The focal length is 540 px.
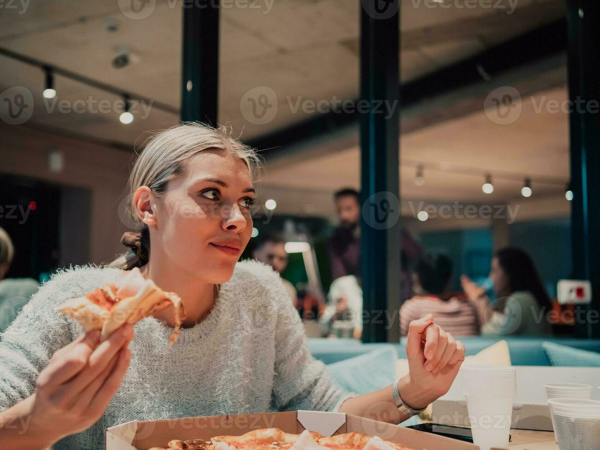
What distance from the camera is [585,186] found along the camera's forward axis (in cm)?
312

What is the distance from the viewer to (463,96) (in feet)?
16.7

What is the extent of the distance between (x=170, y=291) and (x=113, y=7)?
3113 millimetres

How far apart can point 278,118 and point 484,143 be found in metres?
2.73

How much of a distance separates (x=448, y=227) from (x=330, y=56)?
364 inches

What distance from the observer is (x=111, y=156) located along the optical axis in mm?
7541

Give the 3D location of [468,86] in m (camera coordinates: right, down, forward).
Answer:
(1.55, -1.27, 5.01)

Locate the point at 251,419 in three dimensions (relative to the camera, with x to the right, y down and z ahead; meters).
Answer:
(-0.10, 0.39, 1.10)

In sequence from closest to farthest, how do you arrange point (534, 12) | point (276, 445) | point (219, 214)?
point (276, 445), point (219, 214), point (534, 12)

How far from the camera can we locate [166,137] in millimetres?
1430

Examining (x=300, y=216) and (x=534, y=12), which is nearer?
(x=534, y=12)

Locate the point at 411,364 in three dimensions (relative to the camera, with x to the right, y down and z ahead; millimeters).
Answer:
(258, 324, 1263)

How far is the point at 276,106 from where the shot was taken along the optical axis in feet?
19.9

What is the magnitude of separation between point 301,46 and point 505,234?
362 inches

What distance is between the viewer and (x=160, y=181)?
1.34m

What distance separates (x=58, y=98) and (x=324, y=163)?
12.4ft

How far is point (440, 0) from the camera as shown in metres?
3.75

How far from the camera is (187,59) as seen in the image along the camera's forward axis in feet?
8.43

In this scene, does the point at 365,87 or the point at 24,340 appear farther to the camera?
the point at 365,87

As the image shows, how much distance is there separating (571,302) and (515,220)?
374 inches

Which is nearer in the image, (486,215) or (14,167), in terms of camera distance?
(14,167)

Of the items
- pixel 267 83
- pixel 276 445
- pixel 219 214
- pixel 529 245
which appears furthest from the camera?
pixel 529 245

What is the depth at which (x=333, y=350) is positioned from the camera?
2376 millimetres
